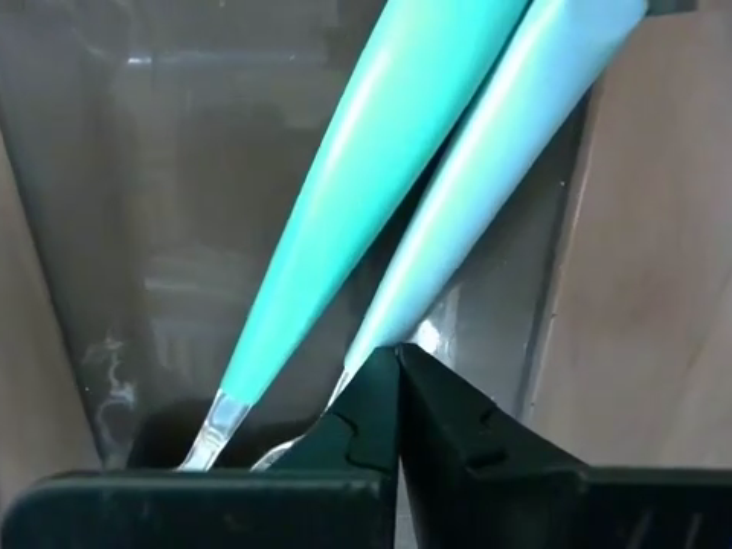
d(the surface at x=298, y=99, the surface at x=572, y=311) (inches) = 3.1
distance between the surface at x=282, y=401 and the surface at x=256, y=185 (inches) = 2.3
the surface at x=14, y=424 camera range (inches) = 5.7
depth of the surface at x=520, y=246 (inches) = 4.4
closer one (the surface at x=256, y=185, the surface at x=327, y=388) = surface at x=256, y=185
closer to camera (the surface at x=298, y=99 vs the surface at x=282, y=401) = surface at x=298, y=99
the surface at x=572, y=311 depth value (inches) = 4.6
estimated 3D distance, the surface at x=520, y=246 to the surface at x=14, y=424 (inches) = 6.1
